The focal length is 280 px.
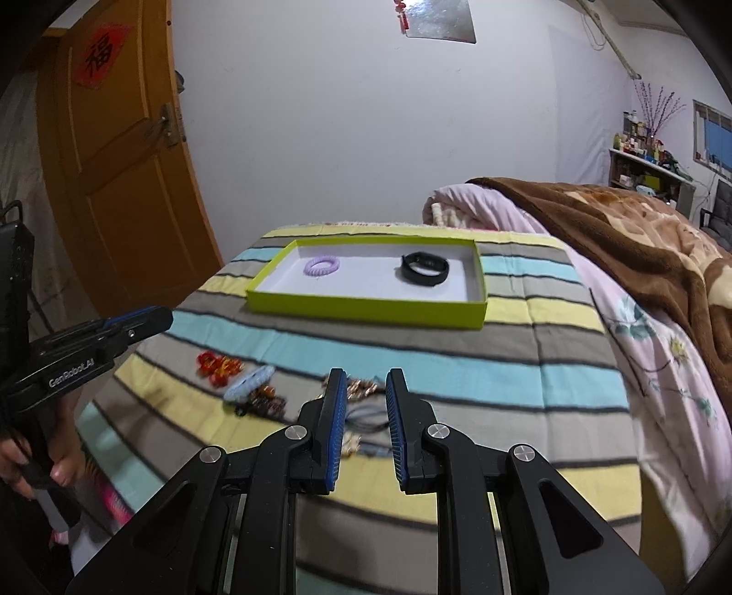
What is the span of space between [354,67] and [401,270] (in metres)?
1.211

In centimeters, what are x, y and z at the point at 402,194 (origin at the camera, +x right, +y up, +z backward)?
(20.3, 59.0, -138.1)

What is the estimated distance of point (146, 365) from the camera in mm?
282

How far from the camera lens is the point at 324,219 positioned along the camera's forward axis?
4.594 feet

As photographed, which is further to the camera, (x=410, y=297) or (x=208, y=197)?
(x=208, y=197)

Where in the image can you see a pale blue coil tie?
(249, 382)

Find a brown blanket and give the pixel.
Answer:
(641,238)

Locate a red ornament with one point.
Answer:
(213, 363)

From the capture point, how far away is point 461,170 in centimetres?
133.5

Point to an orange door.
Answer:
[119, 151]

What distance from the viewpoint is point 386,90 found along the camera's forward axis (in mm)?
1043

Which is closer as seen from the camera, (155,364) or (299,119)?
(155,364)

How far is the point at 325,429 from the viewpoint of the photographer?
0.081 m

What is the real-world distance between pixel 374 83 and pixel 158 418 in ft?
4.710

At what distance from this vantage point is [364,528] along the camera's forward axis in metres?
0.140

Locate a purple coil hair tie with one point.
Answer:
[321,265]

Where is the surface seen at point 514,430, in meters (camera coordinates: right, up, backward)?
(0.116, -0.095, -0.179)

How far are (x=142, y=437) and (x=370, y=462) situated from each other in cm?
23.0

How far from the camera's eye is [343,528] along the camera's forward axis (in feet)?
0.462

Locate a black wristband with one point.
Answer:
(424,268)

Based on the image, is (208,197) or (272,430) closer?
(272,430)

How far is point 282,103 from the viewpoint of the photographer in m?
1.014

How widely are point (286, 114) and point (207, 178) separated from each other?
0.509 m
